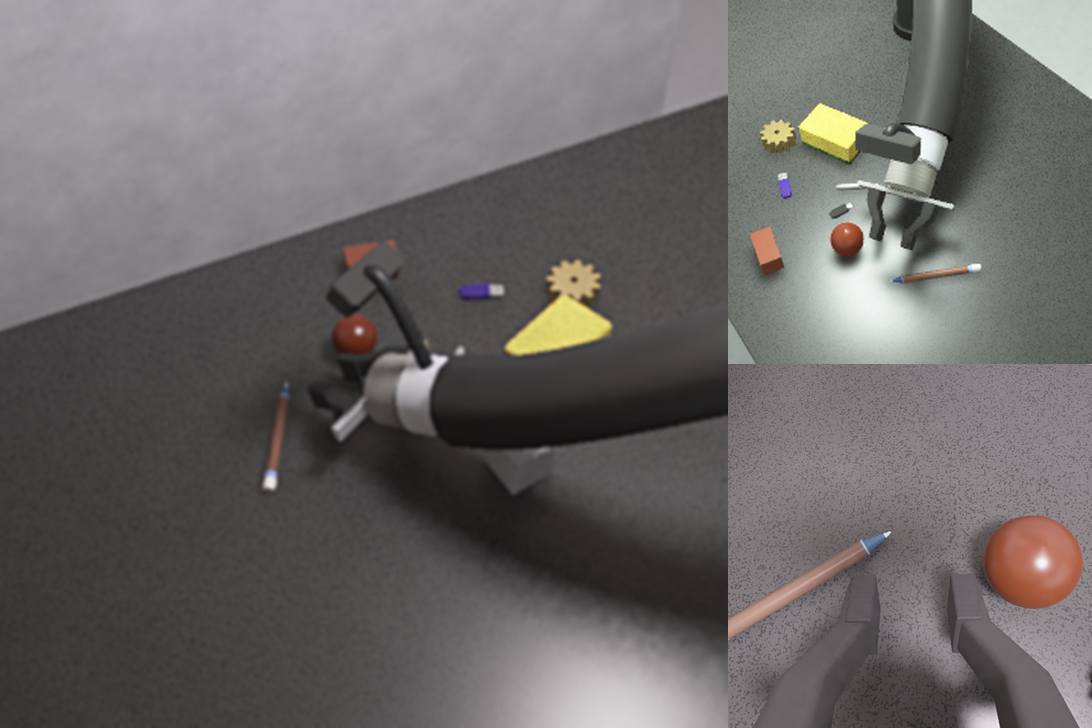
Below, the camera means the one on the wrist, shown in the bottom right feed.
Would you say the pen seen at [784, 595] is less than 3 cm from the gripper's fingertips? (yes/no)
no
